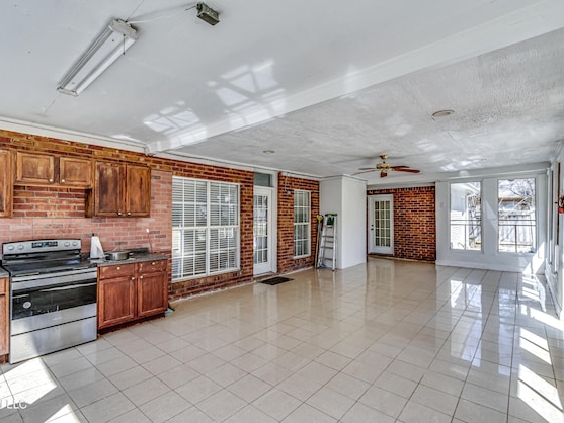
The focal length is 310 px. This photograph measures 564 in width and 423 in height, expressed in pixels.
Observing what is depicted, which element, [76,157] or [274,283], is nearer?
[76,157]

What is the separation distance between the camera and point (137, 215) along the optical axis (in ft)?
14.3

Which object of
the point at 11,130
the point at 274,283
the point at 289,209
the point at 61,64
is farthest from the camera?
the point at 289,209

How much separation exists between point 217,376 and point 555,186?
670 centimetres

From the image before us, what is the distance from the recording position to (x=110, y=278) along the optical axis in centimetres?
374

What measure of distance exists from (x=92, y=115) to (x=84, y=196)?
129 centimetres

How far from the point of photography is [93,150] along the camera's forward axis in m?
4.19

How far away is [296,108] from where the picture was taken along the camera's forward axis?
9.55 feet

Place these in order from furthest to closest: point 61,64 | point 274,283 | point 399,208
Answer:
1. point 399,208
2. point 274,283
3. point 61,64

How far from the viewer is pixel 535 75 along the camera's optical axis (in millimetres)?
2486

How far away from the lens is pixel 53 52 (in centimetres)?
206

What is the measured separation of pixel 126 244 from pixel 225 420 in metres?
3.16

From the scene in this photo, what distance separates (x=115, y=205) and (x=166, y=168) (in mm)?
1142

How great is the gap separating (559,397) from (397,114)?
111 inches

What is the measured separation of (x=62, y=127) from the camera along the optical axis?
3724 mm

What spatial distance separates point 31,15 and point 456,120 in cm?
390

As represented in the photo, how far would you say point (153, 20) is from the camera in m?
1.75

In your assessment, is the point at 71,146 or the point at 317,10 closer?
the point at 317,10

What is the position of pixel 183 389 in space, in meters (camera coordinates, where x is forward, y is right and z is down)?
(2.62, -0.85, 1.54)

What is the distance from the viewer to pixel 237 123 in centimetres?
352

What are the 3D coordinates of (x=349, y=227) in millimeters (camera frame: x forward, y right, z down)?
(8459, 1819, 426)

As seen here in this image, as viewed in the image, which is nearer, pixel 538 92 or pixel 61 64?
pixel 61 64

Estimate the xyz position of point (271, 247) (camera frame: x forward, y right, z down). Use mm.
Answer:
(7259, -252, 848)
